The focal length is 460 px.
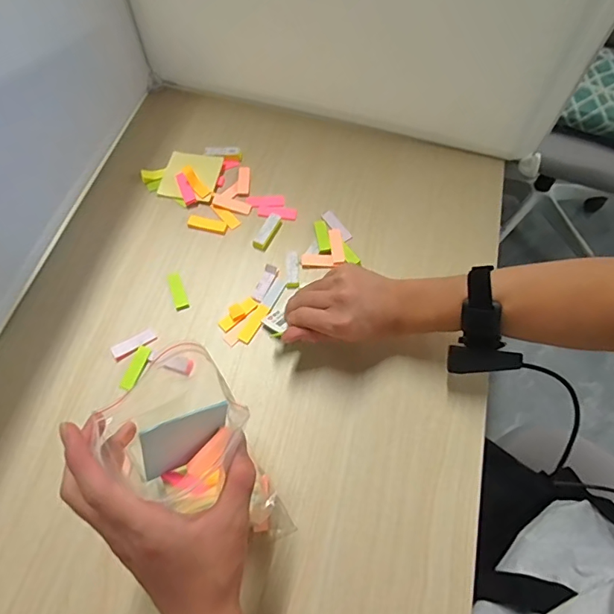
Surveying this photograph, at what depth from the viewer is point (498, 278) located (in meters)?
0.446

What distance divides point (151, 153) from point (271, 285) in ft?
0.930

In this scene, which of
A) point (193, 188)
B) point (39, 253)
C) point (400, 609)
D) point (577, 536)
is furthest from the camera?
point (193, 188)

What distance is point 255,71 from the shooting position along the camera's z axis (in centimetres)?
68.0

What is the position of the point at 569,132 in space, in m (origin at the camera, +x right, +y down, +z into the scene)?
(0.564, -0.375, 0.993)

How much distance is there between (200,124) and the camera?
0.693m

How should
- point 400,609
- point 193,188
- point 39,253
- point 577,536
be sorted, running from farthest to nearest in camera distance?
point 193,188 → point 39,253 → point 577,536 → point 400,609

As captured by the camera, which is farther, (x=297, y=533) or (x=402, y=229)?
(x=402, y=229)

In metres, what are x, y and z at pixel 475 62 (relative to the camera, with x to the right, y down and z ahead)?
(0.218, -0.316, 0.597)

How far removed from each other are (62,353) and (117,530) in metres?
0.305

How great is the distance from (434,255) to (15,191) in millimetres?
505

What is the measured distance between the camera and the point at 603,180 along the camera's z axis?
1.028m

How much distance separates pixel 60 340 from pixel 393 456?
0.396 m

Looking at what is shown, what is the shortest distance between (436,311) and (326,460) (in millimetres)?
189

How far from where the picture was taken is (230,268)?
0.577 metres

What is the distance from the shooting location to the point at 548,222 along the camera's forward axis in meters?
1.384

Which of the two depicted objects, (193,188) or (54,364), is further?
(193,188)

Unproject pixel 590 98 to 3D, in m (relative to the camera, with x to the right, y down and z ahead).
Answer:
(0.605, -0.444, 0.987)

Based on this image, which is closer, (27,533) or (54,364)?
(27,533)

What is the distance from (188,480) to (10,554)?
0.195 meters

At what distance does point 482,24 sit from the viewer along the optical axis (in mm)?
563

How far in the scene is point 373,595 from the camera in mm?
426

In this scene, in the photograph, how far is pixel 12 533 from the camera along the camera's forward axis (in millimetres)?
447
